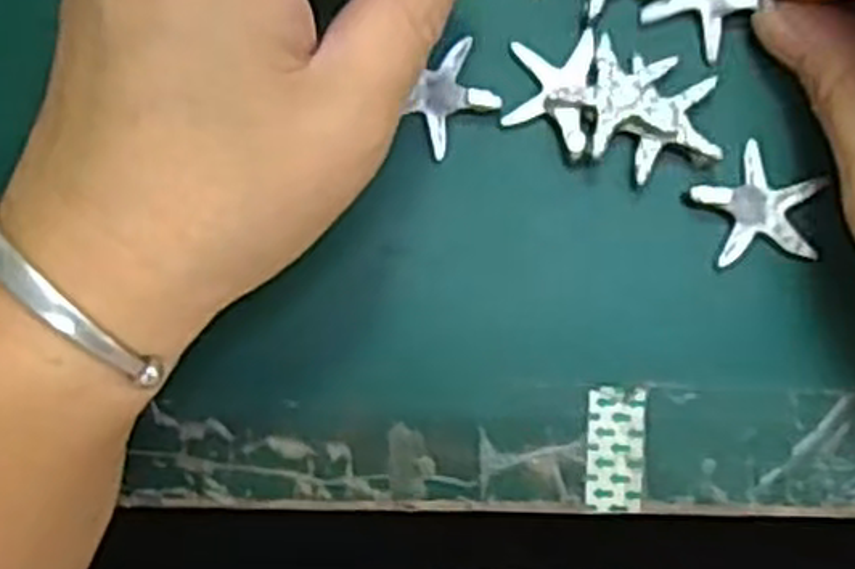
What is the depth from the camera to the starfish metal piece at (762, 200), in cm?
24.6
